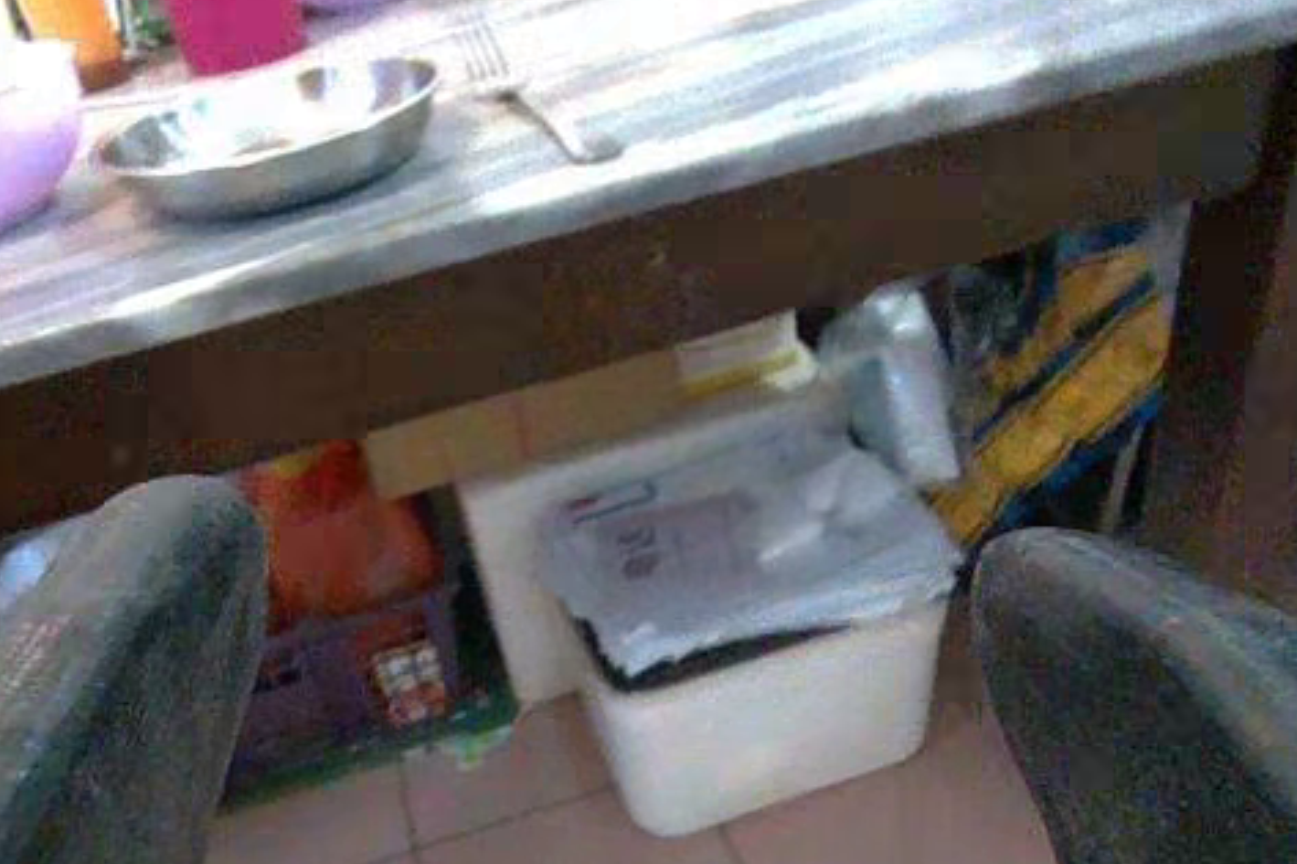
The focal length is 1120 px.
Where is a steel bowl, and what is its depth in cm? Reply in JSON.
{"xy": [270, 119], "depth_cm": 53.9}
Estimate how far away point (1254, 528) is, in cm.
67.2
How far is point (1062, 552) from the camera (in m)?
0.09
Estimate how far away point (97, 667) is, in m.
0.07
